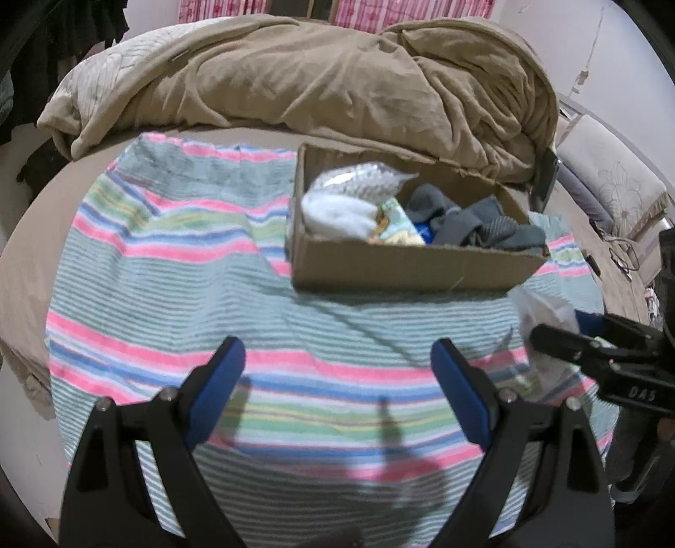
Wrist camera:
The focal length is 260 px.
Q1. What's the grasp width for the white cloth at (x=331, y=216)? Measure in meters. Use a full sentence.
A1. Width-wise, the white cloth at (x=331, y=216) comes in at 0.046 meters.

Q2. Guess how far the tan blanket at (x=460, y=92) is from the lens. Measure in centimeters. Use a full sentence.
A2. The distance between the lens and the tan blanket at (x=460, y=92) is 39.4 centimeters.

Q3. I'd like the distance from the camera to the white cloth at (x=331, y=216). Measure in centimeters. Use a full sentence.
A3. Looking through the camera, the white cloth at (x=331, y=216) is about 15.1 centimeters away.

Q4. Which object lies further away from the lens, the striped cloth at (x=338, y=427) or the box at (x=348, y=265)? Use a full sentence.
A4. Comparing the striped cloth at (x=338, y=427) with the box at (x=348, y=265), the object at greater depth is the box.

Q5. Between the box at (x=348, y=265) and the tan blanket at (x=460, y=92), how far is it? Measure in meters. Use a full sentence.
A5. The straight-line distance between the tan blanket at (x=460, y=92) and the box at (x=348, y=265) is 0.499 meters.

